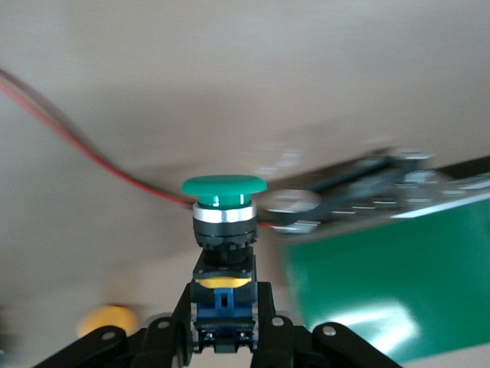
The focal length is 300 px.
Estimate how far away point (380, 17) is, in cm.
20.8
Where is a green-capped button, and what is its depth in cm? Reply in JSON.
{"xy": [220, 192], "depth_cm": 11.4}
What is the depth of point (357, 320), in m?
0.231
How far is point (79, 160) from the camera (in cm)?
22.5
